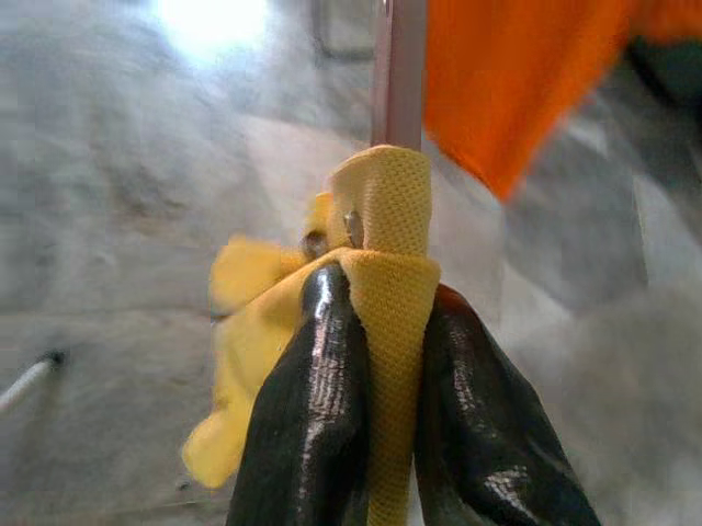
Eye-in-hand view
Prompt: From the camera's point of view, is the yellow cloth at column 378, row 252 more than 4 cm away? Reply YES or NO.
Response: YES

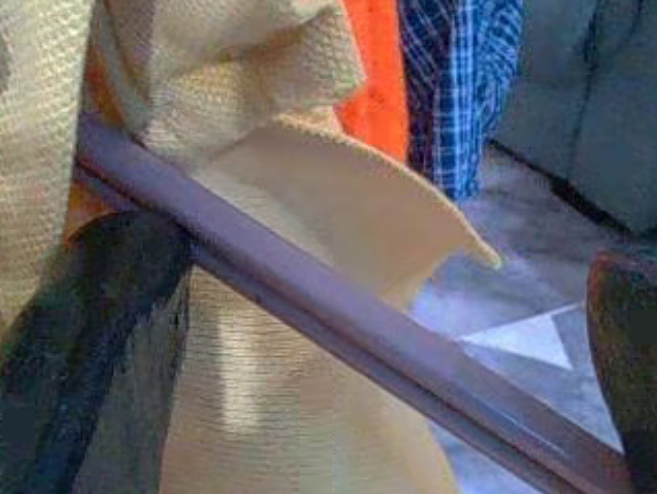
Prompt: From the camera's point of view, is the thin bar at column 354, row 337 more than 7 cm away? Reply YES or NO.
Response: YES

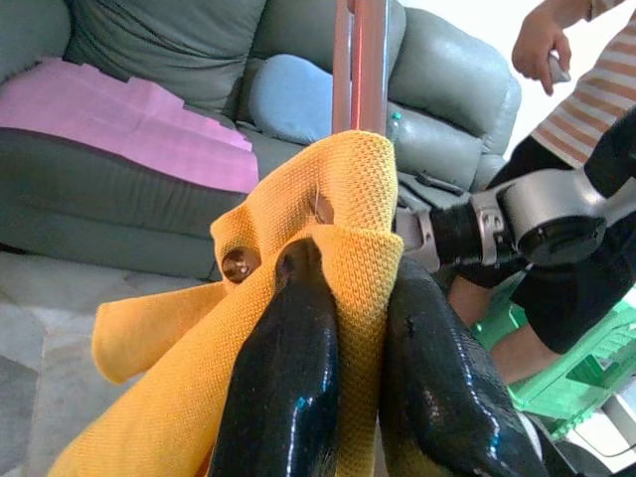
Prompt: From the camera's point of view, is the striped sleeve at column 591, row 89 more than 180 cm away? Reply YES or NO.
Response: NO

